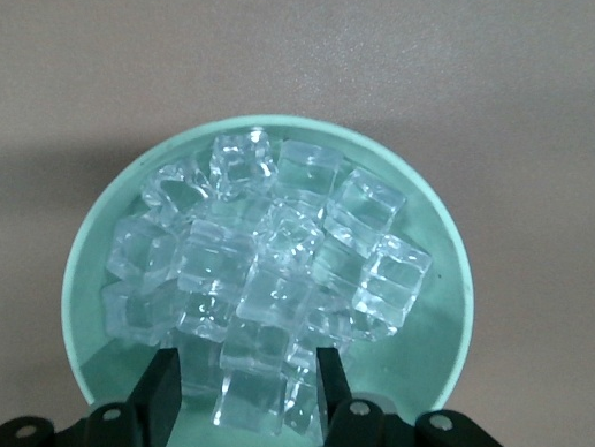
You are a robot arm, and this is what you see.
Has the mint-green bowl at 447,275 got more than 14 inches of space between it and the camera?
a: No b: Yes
a
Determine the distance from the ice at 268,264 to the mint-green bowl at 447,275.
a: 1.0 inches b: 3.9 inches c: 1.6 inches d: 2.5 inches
d
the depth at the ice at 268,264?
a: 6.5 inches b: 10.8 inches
a
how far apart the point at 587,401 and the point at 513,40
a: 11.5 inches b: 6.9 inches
b
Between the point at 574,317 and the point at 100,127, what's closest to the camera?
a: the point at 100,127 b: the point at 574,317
a
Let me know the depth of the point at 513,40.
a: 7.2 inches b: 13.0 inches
a
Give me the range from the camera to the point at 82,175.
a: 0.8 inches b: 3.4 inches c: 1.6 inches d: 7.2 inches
d
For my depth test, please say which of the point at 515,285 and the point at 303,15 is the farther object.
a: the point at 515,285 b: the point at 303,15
a
